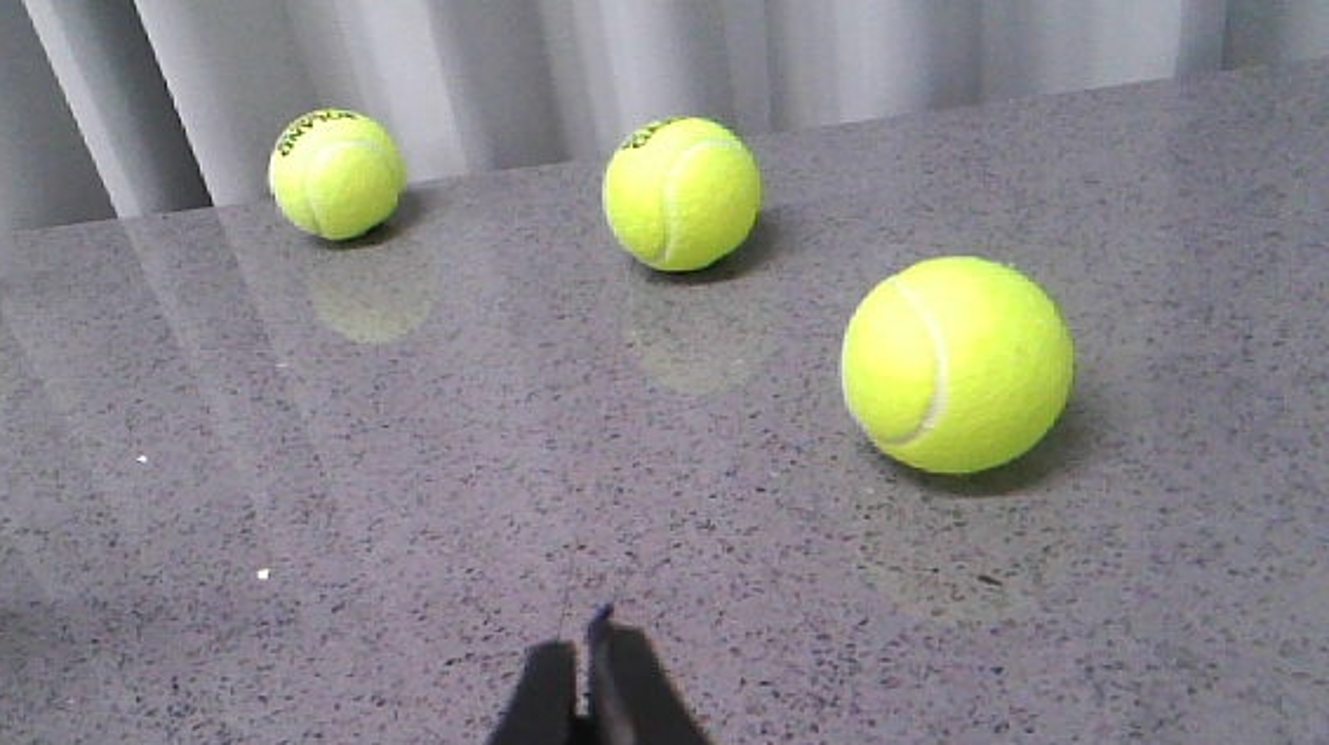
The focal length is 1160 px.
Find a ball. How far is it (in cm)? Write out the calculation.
Position in the image: (956, 348)
Opposite edges: (958, 257), (958, 473)
Span in the image = 473 − 257 = 216 px
Actual span ≈ 6.5 cm
Distance from the camera = focal length × actual span ÷ span in the image = 1160 × 6.5 ÷ 216 = 34.9 cm
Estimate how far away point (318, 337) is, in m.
0.534
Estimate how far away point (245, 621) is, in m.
0.373
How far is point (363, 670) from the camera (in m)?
0.345
